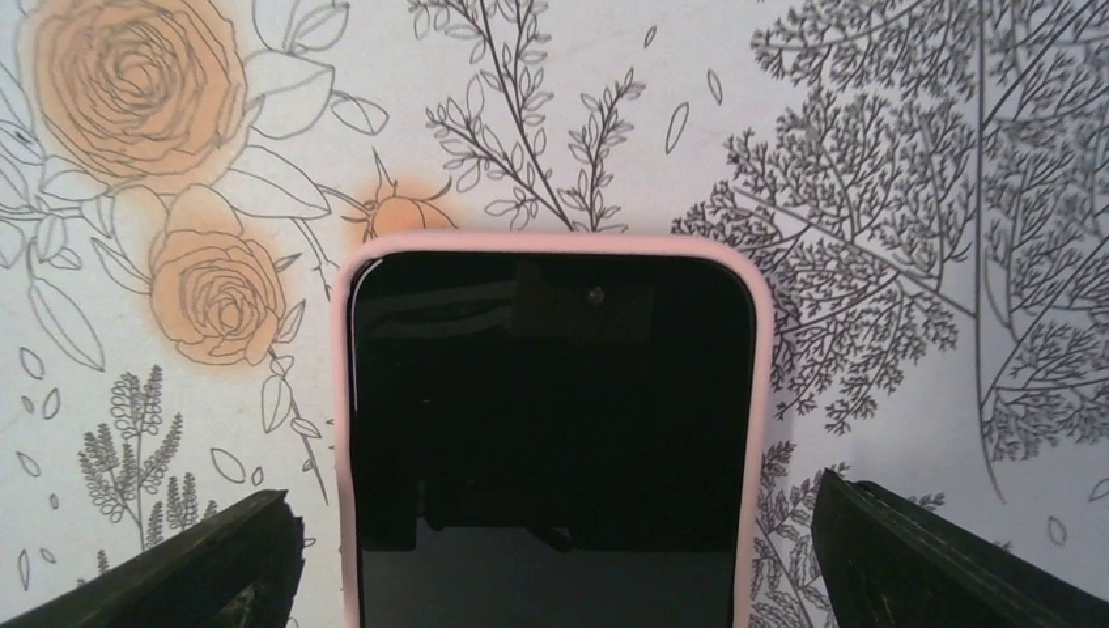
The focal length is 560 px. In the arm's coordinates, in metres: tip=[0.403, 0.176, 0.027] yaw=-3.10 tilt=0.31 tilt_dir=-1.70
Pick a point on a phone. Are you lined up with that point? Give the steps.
Phone: pixel (552, 360)
Where the gripper would land: (566, 502)
Gap right in the picture ≈ -0.002 m
Gap up in the picture ≈ 0.026 m
Picture right, in the arm's axes = (cos(yaw), sin(yaw)) = (cos(-3.10), sin(-3.10)) = (-0.999, -0.042)
Picture up, in the arm's axes = (-sin(yaw), cos(yaw)) = (0.042, -0.999)
Move = gap right × picture right + gap up × picture up = -0.002 × (-0.999, -0.042) + 0.026 × (0.042, -0.999) = (0.003, -0.026) m
Target = tip + move = (0.403, 0.176) + (0.003, -0.026) = (0.406, 0.150) m
Distance to move = √(0.003² + (-0.026)²) = 0.026 m
Lined up (within 0.02 m)? 0.026 ≥ 0.02, so no
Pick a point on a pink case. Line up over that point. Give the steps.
Pink case: pixel (413, 241)
Where the gripper would land: (566, 502)
Gap right in the picture ≈ -0.025 m
Gap up in the picture ≈ 0.047 m
Picture right, in the arm's axes = (cos(yaw), sin(yaw)) = (cos(-3.10), sin(-3.10)) = (-0.999, -0.042)
Picture up, in the arm's axes = (-sin(yaw), cos(yaw)) = (0.042, -0.999)
Move = gap right × picture right + gap up × picture up = -0.025 × (-0.999, -0.042) + 0.047 × (0.042, -0.999) = (0.027, -0.046) m
Target = tip + move = (0.403, 0.176) + (0.027, -0.046) = (0.430, 0.130) m
Distance to move = √(0.027² + (-0.046)²) = 0.053 m
Already lined up (within 0.02 m)? 0.053 ≥ 0.02, so no
